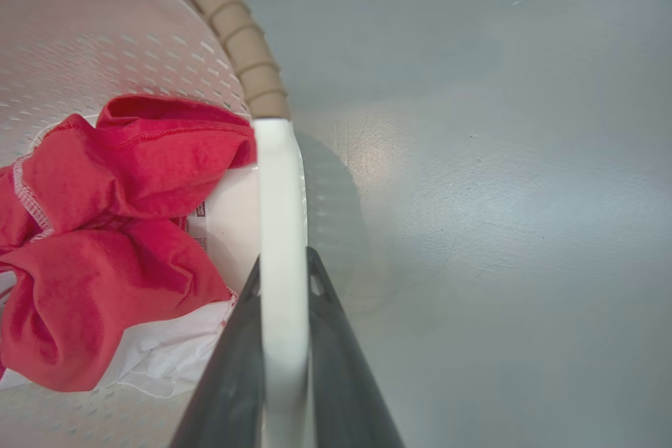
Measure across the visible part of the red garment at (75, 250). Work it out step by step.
Actual size ~ 15.8 cm
Edge pixels: (75, 115), (75, 390)
Size in pixels = 390 - 115 = 275 px
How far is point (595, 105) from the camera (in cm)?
16.4
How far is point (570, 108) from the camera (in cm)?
16.8
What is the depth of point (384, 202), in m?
0.208
